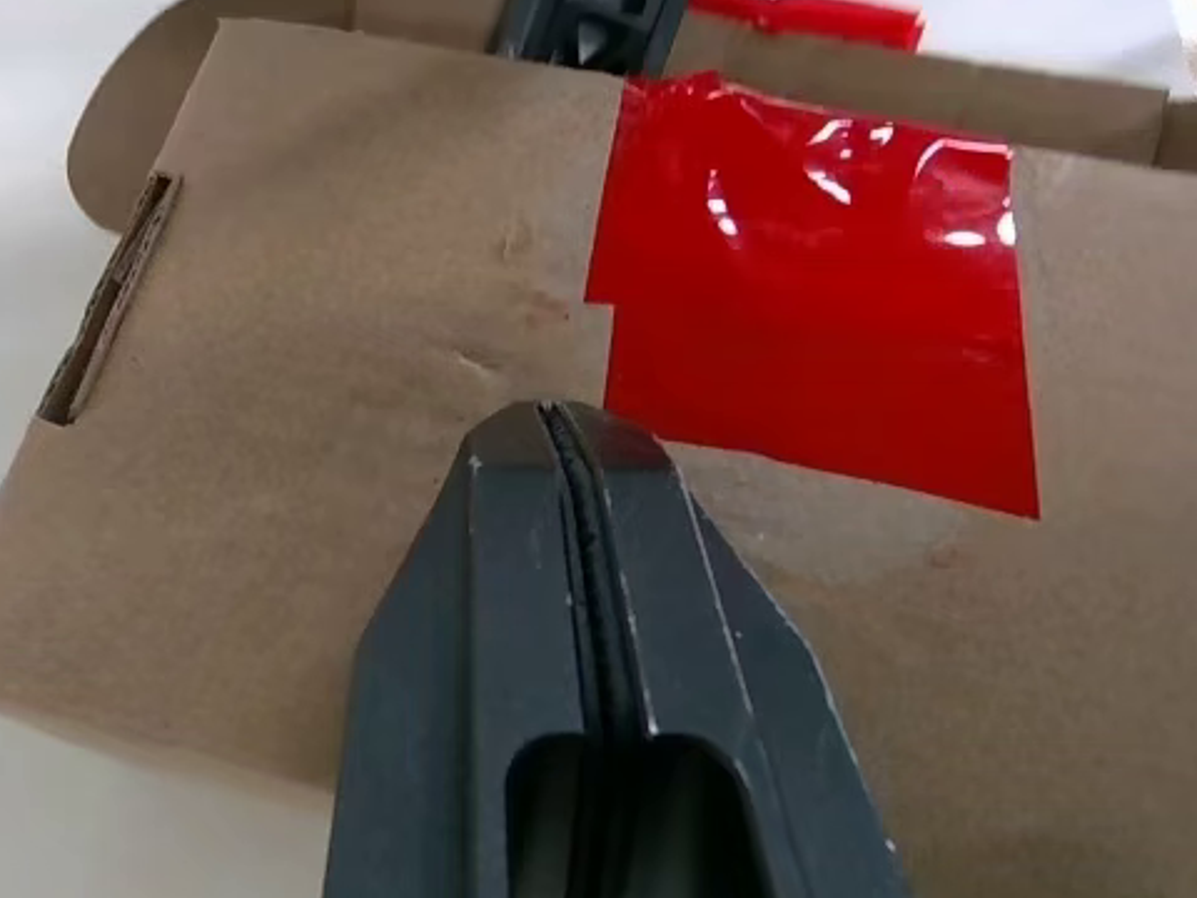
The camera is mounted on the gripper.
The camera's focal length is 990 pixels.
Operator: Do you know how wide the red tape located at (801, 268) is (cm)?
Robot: 4.9 cm.
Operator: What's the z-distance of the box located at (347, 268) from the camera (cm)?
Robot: 11.4 cm.
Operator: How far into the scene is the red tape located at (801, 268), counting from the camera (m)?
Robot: 0.114 m.
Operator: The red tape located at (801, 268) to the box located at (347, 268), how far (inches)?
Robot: 2.1 in.
